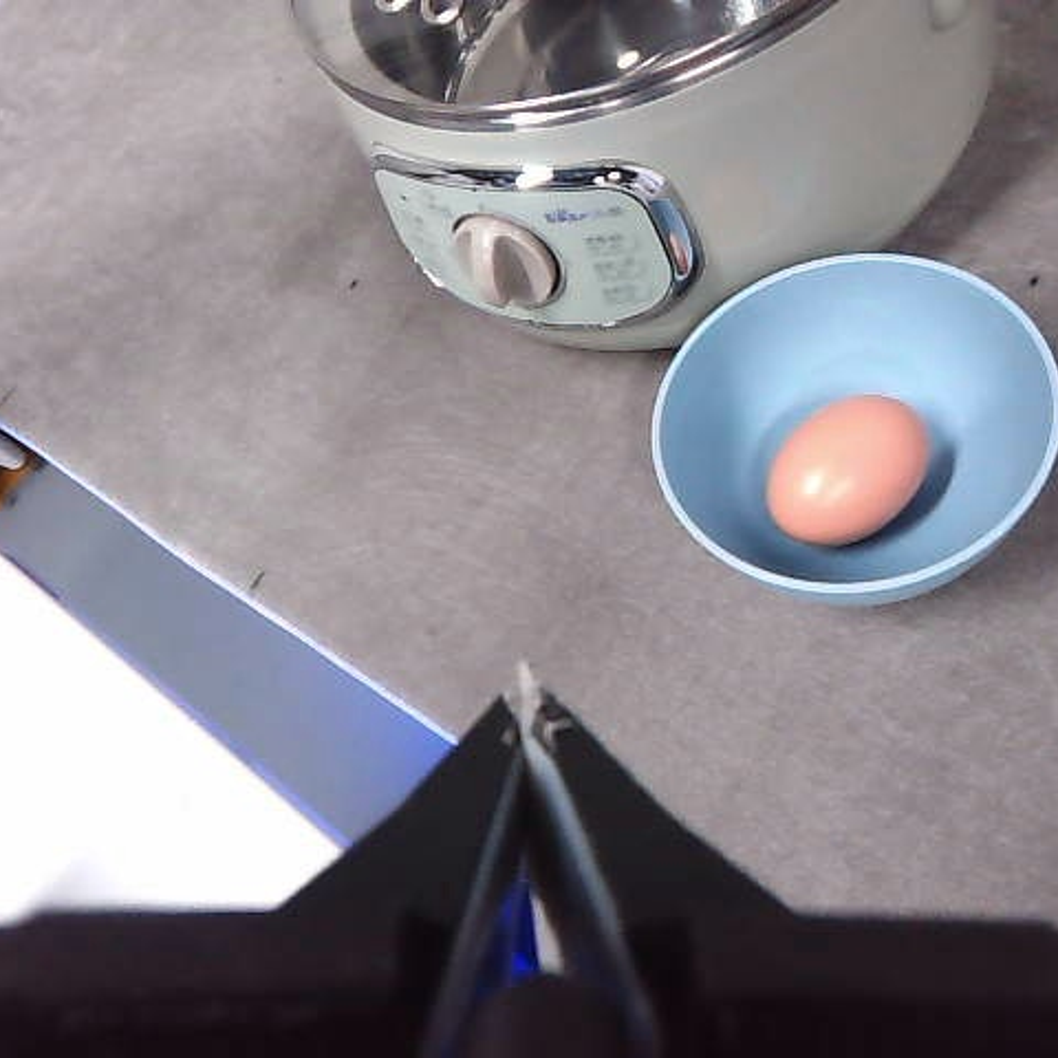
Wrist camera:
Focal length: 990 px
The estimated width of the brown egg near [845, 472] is 2.3 in.
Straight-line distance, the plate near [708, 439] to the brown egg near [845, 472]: 2.0 in.
